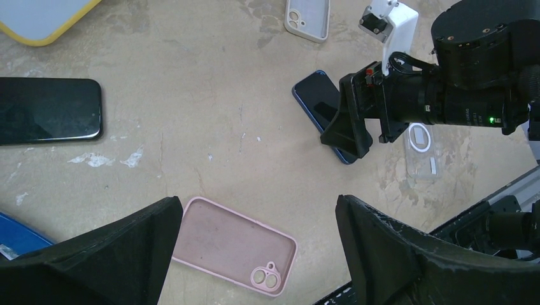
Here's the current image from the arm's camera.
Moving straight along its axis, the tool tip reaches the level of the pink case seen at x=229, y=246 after 2.4 inches.
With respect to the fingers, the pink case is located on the left.
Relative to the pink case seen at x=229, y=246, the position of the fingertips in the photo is higher.
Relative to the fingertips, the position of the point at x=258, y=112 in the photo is higher.
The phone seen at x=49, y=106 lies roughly 10.9 inches from the fingertips.
